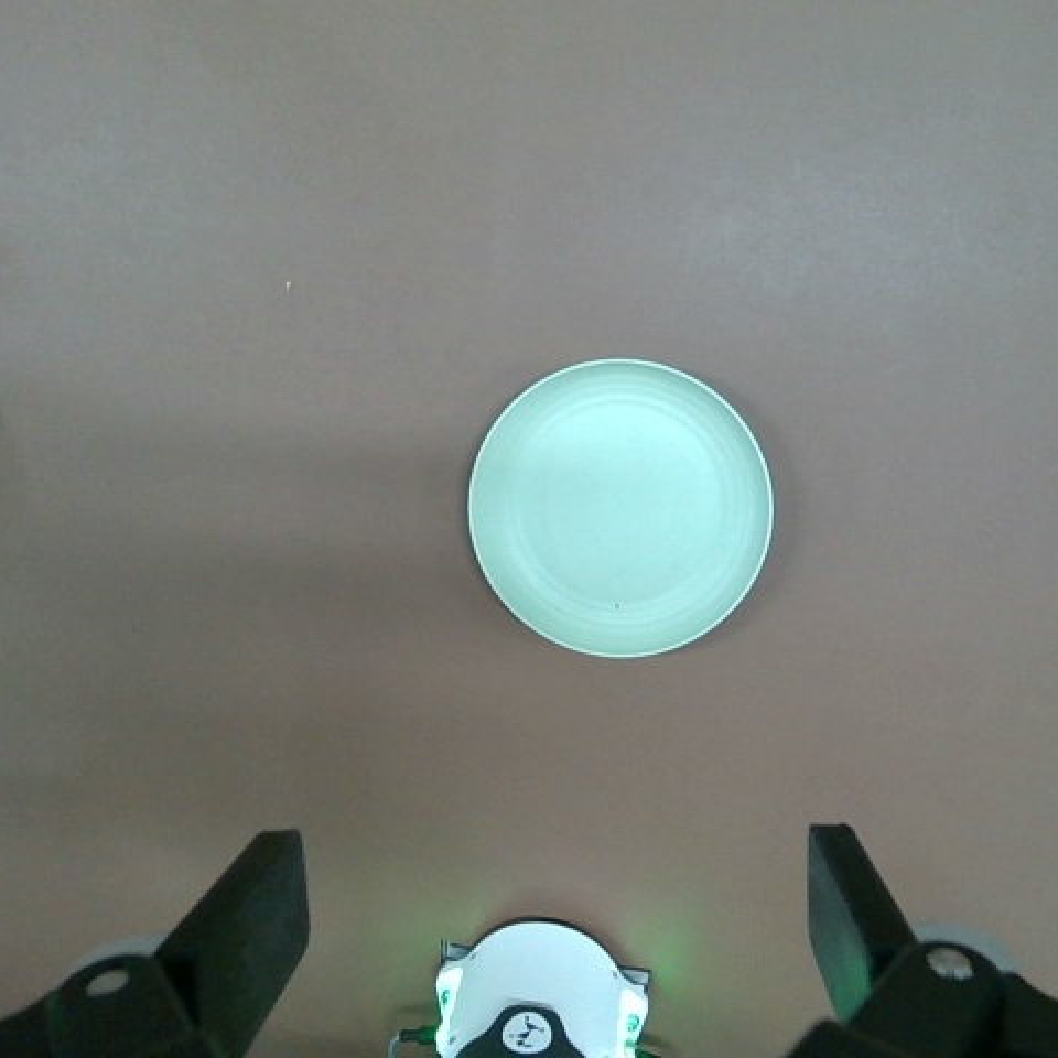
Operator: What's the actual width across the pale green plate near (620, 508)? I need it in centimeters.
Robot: 22.4
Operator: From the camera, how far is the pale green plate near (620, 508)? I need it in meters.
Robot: 0.648
